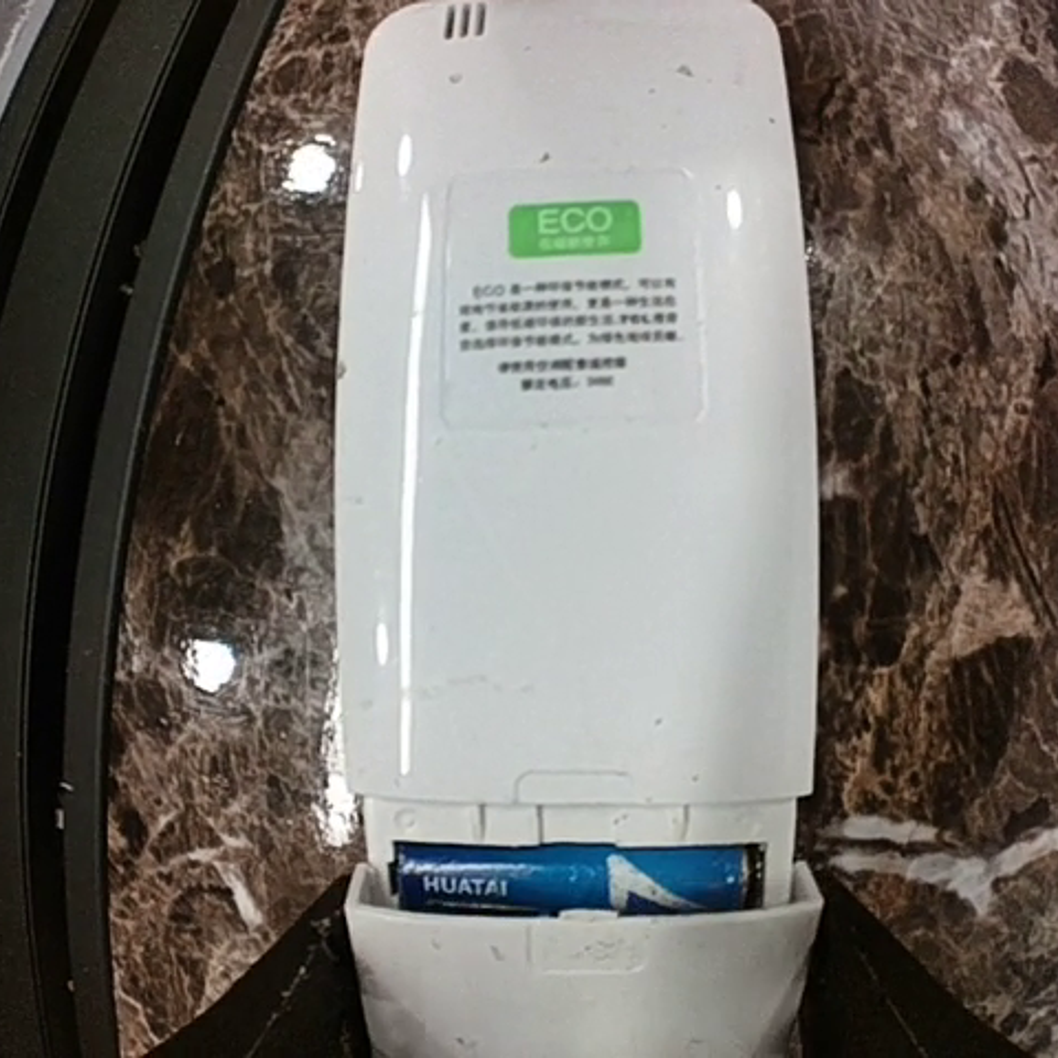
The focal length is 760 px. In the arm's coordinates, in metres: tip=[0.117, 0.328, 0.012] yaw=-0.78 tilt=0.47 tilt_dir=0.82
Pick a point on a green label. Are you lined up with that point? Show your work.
Green label: pixel (560, 230)
Where the gripper would land: (584, 914)
Error right in the picture ≈ -0.002 m
Error up in the picture ≈ 0.085 m
Picture right, in the arm's axes = (cos(yaw), sin(yaw)) = (cos(-0.78), sin(-0.78)) = (0.711, -0.703)
Picture up, in the arm's axes = (-sin(yaw), cos(yaw)) = (0.703, 0.711)
Move = error right × picture right + error up × picture up = -0.002 × (0.711, -0.703) + 0.085 × (0.703, 0.711) = (0.058, 0.062) m
Goal = tip + move = (0.117, 0.328) + (0.058, 0.062) = (0.175, 0.390) m
Distance to move = √(0.058² + 0.062²) = 0.085 m
Lined up (within 0.02 m)? 0.085 ≥ 0.02, so no
